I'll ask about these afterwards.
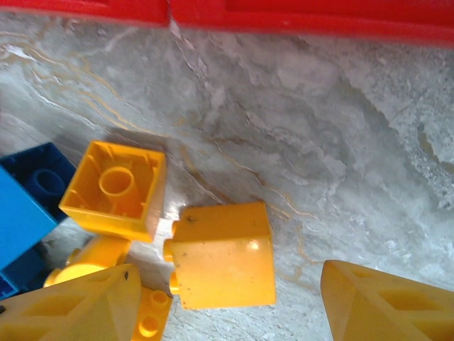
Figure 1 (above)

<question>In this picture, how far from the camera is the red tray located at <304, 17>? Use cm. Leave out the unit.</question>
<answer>7.6</answer>
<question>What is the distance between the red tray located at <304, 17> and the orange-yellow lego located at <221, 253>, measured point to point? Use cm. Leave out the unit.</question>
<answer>8.2</answer>
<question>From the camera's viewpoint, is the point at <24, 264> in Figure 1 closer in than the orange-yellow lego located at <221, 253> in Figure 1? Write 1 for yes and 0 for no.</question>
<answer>0</answer>
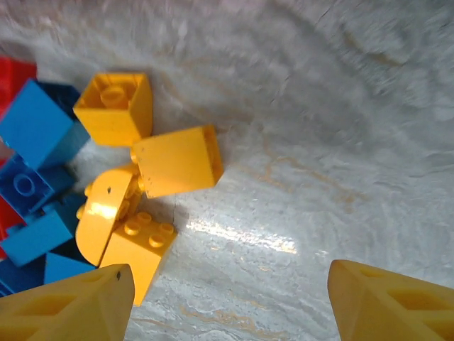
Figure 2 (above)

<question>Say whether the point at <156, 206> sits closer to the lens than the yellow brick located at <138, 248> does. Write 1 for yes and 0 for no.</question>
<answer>0</answer>
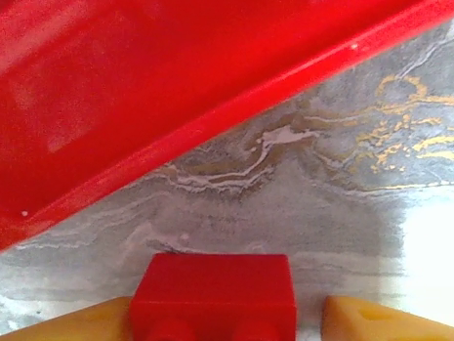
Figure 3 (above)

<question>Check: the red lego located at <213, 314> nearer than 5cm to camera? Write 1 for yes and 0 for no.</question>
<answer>0</answer>
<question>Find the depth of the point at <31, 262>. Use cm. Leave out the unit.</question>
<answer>9.3</answer>
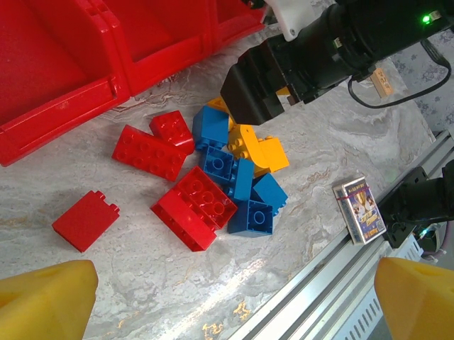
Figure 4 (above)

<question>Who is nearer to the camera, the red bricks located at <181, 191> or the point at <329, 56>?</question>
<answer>point at <329, 56></answer>
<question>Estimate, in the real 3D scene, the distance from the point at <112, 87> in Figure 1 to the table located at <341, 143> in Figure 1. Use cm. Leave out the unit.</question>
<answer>10.2</answer>
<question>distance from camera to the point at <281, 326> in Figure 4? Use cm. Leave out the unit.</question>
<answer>31.0</answer>
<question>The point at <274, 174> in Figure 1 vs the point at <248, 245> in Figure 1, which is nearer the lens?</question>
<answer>point at <248, 245> in Figure 1</answer>
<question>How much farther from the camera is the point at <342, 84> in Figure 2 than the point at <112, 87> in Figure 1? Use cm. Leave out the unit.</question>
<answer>3.6</answer>
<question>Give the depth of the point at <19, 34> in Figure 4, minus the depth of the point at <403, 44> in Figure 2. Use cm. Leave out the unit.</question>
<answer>11.4</answer>
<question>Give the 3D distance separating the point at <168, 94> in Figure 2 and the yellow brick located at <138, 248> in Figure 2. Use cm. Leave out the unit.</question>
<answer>9.2</answer>
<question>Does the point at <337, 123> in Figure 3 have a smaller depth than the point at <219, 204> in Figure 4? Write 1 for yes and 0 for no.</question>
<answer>1</answer>
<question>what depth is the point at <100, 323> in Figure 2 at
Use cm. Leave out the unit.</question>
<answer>7.2</answer>
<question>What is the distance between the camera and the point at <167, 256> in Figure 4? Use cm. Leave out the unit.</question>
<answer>27.2</answer>
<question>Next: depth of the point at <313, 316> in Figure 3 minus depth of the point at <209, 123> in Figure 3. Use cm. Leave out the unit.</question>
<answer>4.5</answer>
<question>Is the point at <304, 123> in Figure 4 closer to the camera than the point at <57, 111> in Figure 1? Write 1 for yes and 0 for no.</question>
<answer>0</answer>
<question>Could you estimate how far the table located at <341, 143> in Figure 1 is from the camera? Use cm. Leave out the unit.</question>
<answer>12.2</answer>
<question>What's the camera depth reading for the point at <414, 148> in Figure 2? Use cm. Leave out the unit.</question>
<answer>15.6</answer>
